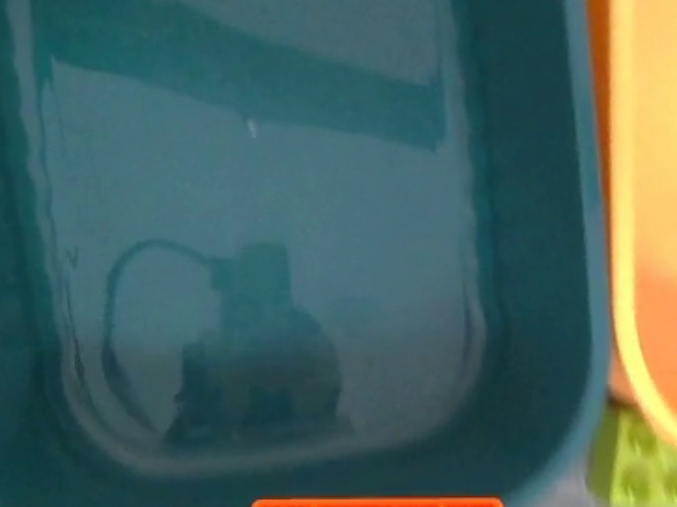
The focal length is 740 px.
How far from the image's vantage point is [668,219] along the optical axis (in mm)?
253

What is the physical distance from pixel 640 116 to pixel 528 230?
0.070 m

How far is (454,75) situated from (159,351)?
5.13 inches

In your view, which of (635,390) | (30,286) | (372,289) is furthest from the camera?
(372,289)

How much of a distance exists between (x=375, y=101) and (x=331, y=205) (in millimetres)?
37

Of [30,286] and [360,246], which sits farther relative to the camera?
[360,246]

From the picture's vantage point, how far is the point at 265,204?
0.783 feet

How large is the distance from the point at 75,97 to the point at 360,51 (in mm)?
90

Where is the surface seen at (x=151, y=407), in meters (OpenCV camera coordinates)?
(-0.059, 0.049, 0.232)

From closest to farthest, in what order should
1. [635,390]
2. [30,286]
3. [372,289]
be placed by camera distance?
[635,390]
[30,286]
[372,289]

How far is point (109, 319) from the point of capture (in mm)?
231

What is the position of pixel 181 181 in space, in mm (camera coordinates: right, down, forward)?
(-49, -22, 236)

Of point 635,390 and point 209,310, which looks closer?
point 635,390

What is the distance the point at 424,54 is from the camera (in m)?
0.245

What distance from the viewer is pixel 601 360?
0.182 metres

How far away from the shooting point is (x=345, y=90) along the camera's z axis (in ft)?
0.797

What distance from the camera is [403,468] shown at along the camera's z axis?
21.9 cm

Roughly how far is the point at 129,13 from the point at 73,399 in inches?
4.72

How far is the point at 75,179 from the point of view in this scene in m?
0.231

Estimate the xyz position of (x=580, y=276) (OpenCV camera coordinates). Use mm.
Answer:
(63, 6, 187)

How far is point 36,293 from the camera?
0.219 m

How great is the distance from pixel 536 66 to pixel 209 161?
10.3 cm

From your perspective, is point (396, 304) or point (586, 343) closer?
point (586, 343)
